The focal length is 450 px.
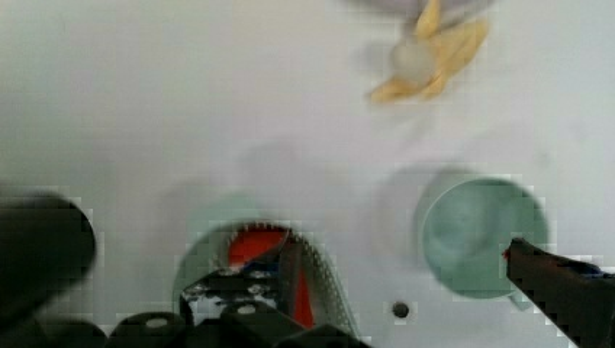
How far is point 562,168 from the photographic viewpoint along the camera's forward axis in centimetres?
47.1

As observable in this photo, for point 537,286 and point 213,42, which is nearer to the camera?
point 537,286

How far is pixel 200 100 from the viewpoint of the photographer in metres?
0.465

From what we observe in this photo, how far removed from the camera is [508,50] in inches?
18.79

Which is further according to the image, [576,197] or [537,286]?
[576,197]

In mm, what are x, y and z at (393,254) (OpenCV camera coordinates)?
(83, 89, 468)

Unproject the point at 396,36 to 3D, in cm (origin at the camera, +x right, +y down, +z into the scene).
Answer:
(8.7, -14.0, 47.6)

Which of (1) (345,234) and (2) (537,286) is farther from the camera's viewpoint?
(1) (345,234)

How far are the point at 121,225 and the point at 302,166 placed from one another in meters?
0.195

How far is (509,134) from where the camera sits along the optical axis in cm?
47.3

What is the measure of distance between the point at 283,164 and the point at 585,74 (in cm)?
33.4

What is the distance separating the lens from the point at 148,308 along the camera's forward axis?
459mm

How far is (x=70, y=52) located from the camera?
0.456 metres

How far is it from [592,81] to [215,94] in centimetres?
39.9

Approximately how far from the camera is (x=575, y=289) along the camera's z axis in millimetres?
129

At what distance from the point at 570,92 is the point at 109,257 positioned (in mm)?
510

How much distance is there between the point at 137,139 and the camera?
1.507 ft

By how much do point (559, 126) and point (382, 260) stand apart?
9.20 inches

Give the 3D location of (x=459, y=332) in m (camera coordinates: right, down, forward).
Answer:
(0.150, 0.170, 0.466)

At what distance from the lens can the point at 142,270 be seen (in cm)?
46.1

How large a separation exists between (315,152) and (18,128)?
0.297 m
